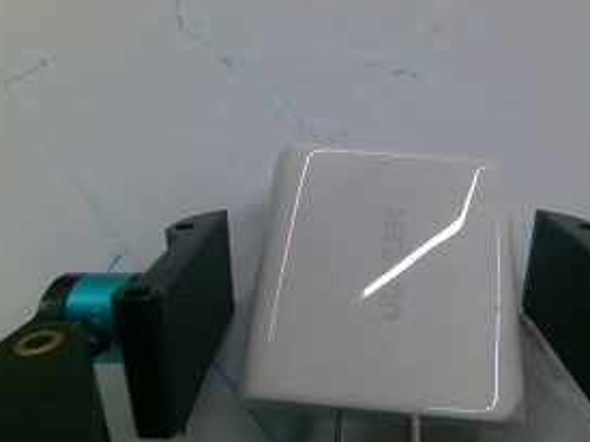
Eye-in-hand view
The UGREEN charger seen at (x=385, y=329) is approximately 4.4cm in width.
